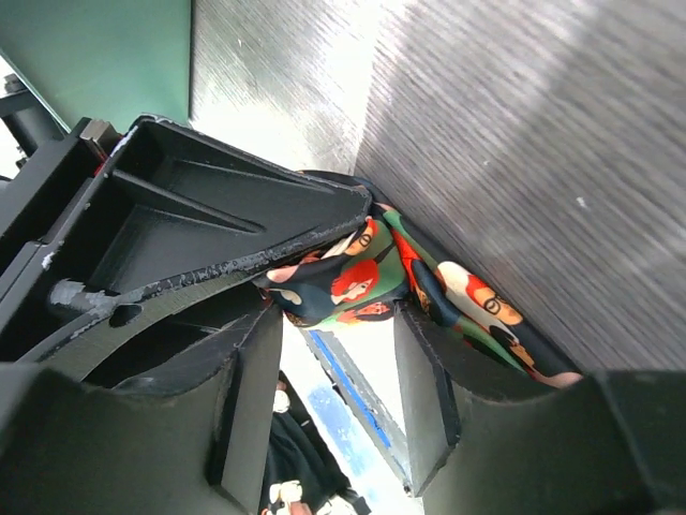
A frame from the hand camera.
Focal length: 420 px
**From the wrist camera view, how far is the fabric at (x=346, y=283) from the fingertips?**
Around 2.1 cm.

